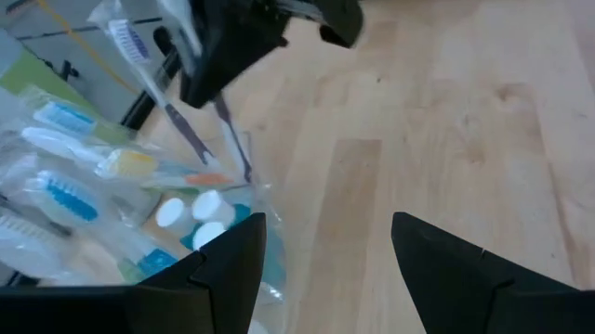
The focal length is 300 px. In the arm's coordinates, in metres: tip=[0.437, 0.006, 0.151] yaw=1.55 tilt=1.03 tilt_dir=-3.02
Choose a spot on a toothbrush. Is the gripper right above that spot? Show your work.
Toothbrush: at (126, 40)
Going straight down, the gripper lands at: (362, 316)
Offset right in the picture ≈ -0.111 m
Offset up in the picture ≈ 0.121 m
Picture right, in the arm's axes = (cos(yaw), sin(yaw)) = (cos(1.55), sin(1.55)) = (0.021, 1.000)
Picture up, in the arm's axes = (-sin(yaw), cos(yaw)) = (-1.000, 0.021)
Move = offset right × picture right + offset up × picture up = -0.111 × (0.021, 1.000) + 0.121 × (-1.000, 0.021) = (-0.123, -0.108) m
Goal = tip + move = (0.437, 0.006) + (-0.123, -0.108) = (0.314, -0.102) m
Length of the move = √((-0.123)² + (-0.108)²) = 0.164 m
Lined up (within 0.02 m)? 0.164 ≥ 0.02, so no
